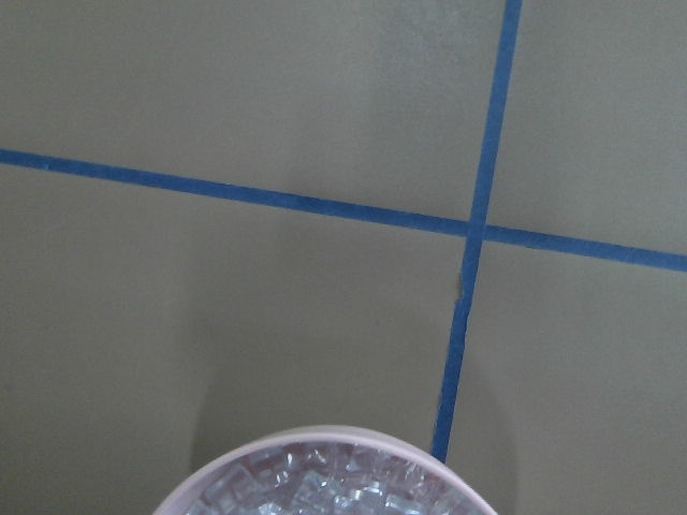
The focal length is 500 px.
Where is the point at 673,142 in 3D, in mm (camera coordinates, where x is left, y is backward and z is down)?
(-203, -304, -70)

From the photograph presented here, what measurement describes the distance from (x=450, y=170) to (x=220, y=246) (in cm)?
15.6

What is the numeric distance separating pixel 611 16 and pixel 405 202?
0.565 ft

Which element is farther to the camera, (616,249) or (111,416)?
(111,416)

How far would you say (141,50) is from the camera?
0.330m

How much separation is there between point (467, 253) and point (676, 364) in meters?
0.144

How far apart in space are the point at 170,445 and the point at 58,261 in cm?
14.4

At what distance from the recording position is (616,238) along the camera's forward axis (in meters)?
0.306

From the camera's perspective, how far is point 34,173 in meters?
0.334

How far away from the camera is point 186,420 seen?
32.4cm

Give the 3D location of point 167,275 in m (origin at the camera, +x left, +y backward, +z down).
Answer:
(0.116, -0.327, 0.013)

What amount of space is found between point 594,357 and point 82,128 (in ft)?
1.194

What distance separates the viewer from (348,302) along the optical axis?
31.8 centimetres

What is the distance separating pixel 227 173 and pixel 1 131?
16.0cm

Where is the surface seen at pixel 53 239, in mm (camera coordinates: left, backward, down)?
(196, -333, -11)

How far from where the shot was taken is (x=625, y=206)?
0.306 meters

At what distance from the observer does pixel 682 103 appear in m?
0.304

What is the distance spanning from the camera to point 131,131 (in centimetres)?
33.0

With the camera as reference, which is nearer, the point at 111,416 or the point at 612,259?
the point at 612,259

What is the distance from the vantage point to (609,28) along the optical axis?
0.308 meters

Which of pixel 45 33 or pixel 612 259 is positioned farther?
pixel 45 33
